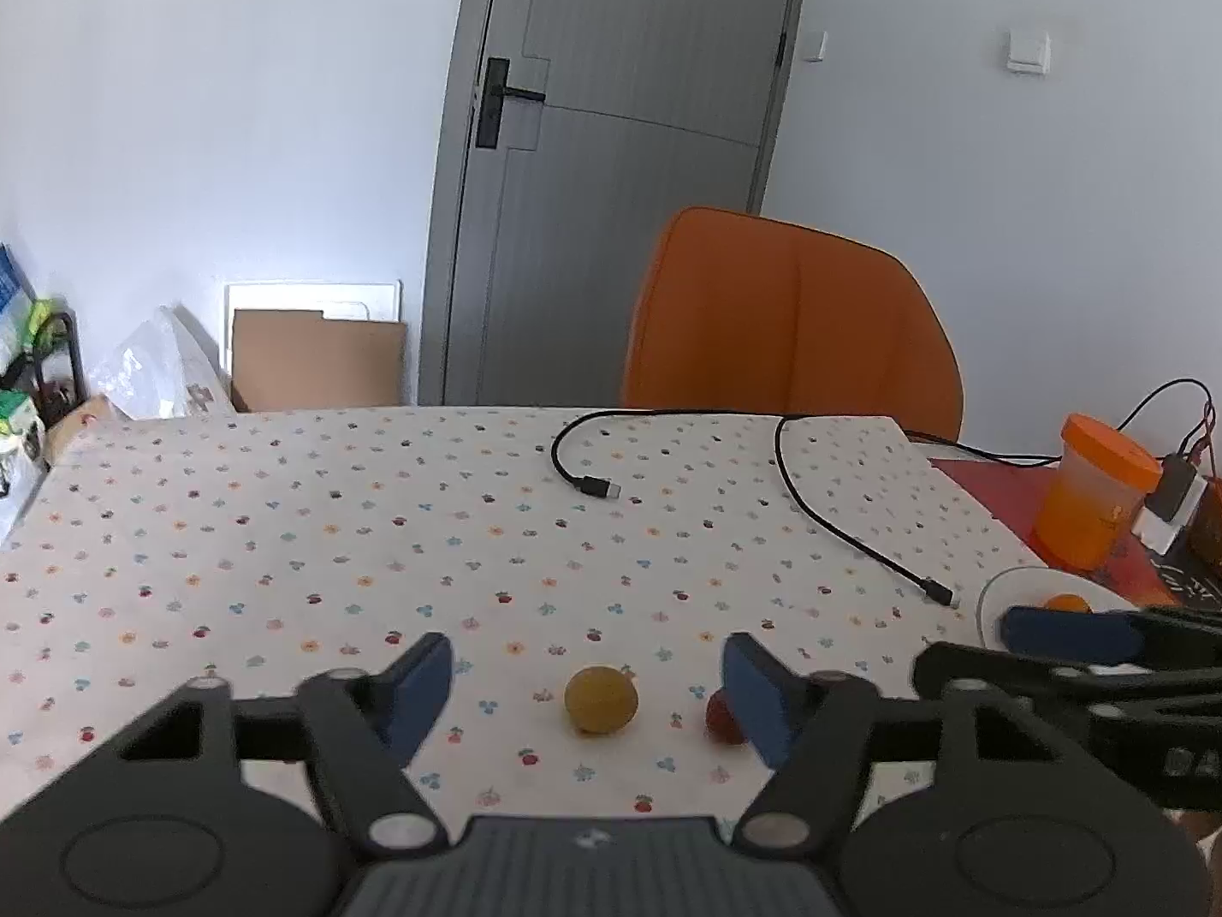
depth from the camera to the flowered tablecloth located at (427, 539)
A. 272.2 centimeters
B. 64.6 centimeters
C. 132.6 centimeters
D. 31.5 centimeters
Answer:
D
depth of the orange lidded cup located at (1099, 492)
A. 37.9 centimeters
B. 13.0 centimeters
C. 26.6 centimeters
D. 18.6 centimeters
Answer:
A
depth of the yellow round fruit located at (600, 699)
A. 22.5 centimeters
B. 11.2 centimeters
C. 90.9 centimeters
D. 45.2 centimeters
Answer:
A
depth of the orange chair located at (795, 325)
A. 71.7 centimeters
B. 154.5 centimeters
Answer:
A
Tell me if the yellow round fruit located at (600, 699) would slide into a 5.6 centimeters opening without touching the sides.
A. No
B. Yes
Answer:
B
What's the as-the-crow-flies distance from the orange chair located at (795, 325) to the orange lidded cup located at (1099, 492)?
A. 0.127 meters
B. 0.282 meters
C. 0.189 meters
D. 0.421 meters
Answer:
D
